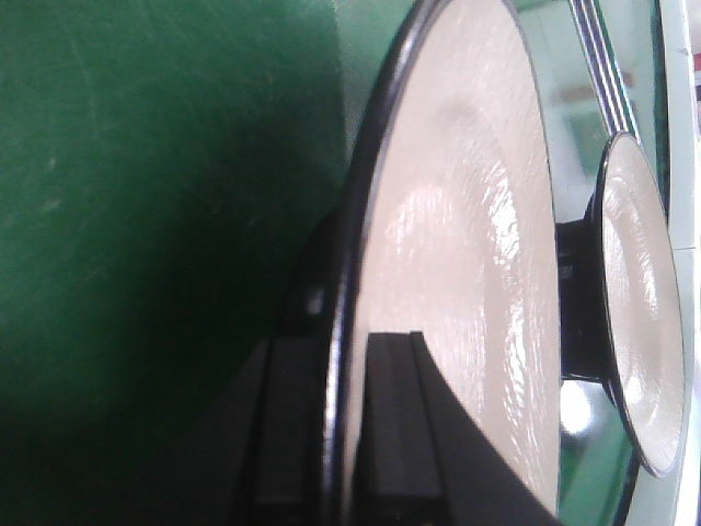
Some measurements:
Input: Answer this for the image: point [127, 381] closer to the camera than point [584, 70]? Reply YES or NO.
Output: YES
Input: For this image, determine the depth of point [428, 213]. [centimetres]
Output: About 17.2 centimetres
Input: Give the depth of point [353, 459] relative to the camera. [centimetres]
Output: About 7.7 centimetres
Input: checking depth order, point [221, 473] or point [338, 238] nearer the camera?
Output: Point [221, 473]
Input: Say how far point [353, 459] is from point [404, 437]. [centimetres]
Output: About 0.8 centimetres
Input: Could you estimate how far point [404, 437] is from the camera in centimetres?
Output: About 7.5 centimetres
